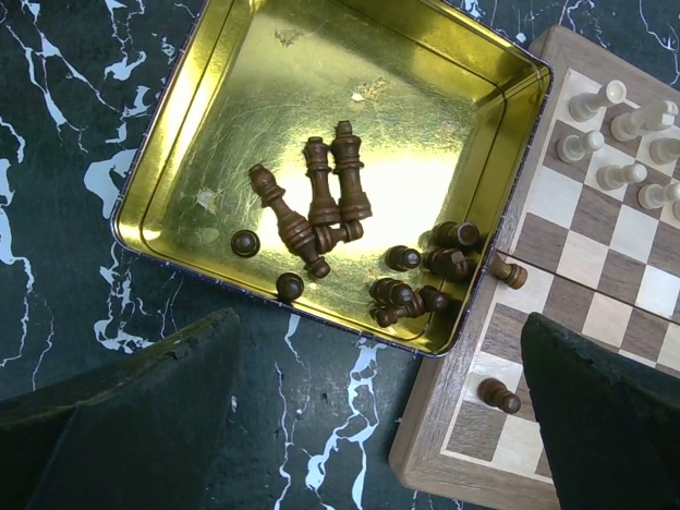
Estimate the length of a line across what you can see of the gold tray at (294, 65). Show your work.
True size ≈ 17.2 cm
Opposite edges: (169, 82), (504, 208)
Size in pixels = sqrt((504 - 169)^2 + (208 - 82)^2) = 358 px
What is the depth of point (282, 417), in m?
0.270
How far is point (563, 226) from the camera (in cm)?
28.3
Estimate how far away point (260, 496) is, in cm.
26.8
